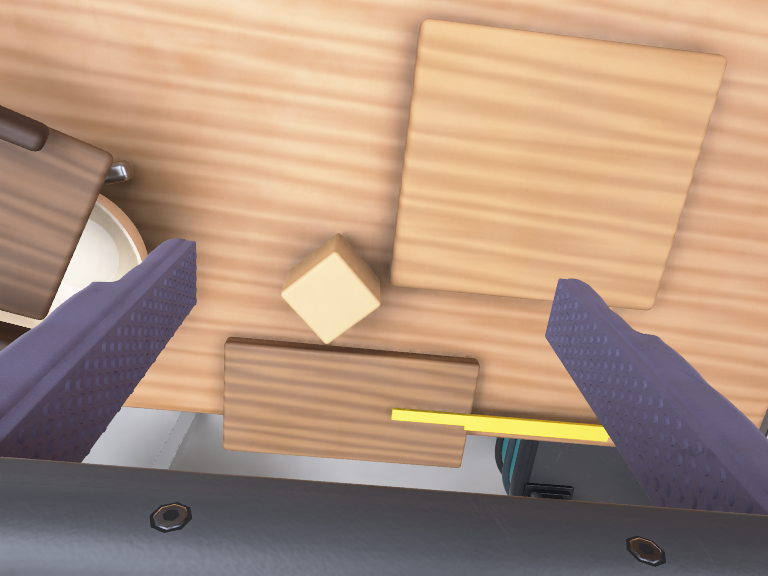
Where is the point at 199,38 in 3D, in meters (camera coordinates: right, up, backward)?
(-0.120, 0.162, -0.373)

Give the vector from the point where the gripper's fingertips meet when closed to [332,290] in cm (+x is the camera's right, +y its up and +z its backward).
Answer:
(-3.2, -0.1, -17.7)

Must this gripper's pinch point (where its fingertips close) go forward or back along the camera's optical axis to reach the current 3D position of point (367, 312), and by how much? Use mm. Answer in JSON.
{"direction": "forward", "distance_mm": 183}

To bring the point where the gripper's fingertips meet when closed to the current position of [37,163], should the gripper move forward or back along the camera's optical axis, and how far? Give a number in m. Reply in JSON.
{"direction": "forward", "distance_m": 0.079}

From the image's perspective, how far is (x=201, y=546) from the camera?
6.5 cm

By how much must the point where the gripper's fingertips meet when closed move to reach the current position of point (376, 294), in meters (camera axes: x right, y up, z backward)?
(-0.003, -0.004, -0.187)

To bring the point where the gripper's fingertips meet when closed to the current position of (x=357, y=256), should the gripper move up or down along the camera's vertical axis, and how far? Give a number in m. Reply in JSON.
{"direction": "up", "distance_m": 0.024}

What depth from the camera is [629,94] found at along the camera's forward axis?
0.372 m

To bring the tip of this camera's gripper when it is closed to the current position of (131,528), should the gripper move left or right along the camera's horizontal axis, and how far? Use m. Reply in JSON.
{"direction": "left", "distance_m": 0.027}

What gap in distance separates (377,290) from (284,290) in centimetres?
6.5

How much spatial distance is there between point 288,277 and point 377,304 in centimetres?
6.9

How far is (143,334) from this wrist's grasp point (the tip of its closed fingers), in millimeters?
83

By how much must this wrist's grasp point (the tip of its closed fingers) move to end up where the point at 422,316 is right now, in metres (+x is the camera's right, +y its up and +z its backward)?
(0.032, -0.021, -0.240)

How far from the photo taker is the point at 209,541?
0.215 ft

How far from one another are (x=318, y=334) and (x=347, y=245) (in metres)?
0.068

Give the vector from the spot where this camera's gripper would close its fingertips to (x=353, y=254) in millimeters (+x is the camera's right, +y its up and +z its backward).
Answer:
(-20, 25, -204)

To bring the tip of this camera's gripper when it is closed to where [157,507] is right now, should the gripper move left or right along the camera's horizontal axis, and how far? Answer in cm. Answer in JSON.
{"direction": "left", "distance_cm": 2.5}

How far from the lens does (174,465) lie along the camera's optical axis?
1218 millimetres

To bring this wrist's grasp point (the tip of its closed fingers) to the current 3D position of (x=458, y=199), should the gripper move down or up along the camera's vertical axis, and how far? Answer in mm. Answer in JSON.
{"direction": "up", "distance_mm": 62}

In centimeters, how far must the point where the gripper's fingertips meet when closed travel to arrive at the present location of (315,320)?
19.1
